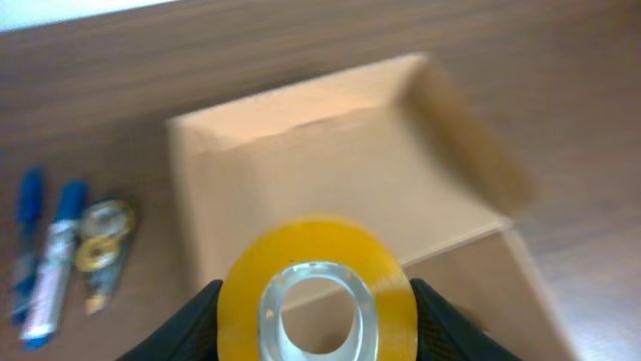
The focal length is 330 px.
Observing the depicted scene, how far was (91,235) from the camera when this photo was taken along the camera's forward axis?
290 millimetres

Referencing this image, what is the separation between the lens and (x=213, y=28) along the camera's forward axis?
389mm

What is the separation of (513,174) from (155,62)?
414 mm

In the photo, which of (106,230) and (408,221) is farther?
(106,230)

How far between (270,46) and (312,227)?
35.0 cm

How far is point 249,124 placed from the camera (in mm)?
247

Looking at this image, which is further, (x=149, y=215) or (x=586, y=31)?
(x=586, y=31)

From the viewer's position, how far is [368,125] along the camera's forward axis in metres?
0.265

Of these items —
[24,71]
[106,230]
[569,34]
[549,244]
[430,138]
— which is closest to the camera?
[430,138]

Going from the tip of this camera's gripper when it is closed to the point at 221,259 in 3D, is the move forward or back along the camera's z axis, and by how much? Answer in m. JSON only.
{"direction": "forward", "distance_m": 0.114}

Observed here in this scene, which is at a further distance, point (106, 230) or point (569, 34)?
point (569, 34)

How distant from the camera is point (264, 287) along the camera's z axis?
0.082m

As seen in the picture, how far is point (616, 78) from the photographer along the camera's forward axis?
392 millimetres

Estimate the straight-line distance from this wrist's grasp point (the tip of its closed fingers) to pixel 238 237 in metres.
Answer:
0.134

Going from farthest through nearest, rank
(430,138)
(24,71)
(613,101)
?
(613,101) → (24,71) → (430,138)

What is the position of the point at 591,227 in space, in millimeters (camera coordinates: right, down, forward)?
(275, 47, 328)

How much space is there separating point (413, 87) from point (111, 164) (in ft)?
0.980

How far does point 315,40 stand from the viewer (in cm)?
39.0

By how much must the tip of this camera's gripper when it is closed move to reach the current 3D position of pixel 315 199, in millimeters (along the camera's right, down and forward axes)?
(-3, -21, 138)

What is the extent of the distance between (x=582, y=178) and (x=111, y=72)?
529 millimetres

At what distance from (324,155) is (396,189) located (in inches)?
2.36

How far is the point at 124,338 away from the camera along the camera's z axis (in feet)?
0.901

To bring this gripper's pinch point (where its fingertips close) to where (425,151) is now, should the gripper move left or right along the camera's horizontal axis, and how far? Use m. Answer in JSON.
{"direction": "right", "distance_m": 0.081}

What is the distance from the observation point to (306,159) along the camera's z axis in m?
0.250

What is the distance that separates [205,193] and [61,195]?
185 mm

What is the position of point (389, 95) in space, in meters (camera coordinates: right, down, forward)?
(0.057, -0.072, 0.273)

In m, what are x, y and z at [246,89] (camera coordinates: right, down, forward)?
(-0.083, -0.102, 0.361)
